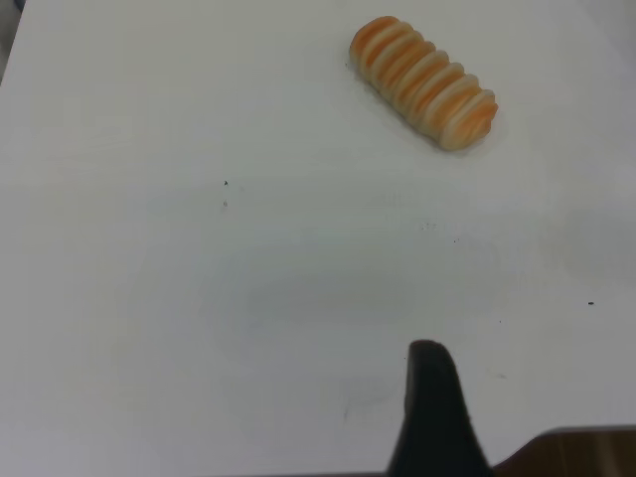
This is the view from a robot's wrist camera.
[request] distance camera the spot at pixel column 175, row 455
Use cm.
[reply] Looks like 41 cm.
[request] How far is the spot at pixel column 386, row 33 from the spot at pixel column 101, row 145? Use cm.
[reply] That's roughly 26 cm.
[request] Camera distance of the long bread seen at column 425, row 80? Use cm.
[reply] Estimated at 50 cm.
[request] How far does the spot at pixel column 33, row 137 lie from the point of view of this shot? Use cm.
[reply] Looks like 53 cm.
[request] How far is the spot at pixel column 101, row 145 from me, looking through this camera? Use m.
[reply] 0.52 m from the camera.
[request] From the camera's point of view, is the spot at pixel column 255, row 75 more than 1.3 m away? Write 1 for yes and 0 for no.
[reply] 0
